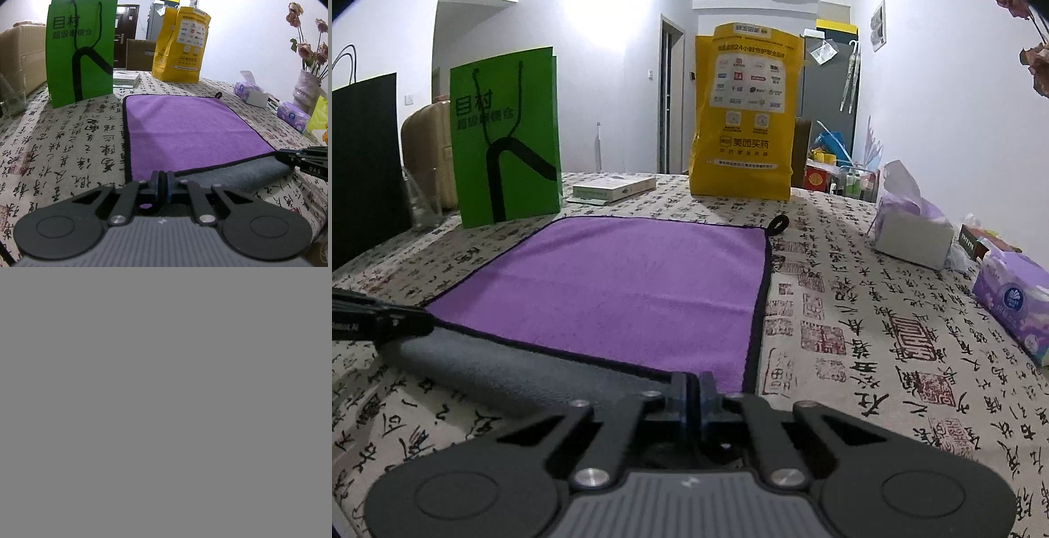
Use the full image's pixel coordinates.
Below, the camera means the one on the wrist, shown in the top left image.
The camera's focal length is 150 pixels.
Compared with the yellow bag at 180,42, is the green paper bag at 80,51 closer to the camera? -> yes
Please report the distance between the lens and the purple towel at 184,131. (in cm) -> Roughly 26.6 centimeters.
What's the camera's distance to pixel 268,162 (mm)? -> It's 202 millimeters away.
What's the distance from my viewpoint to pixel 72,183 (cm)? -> Around 14.8 centimeters.
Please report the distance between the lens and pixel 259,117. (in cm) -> Looks like 41.2 centimeters.
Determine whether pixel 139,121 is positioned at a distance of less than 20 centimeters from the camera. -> no
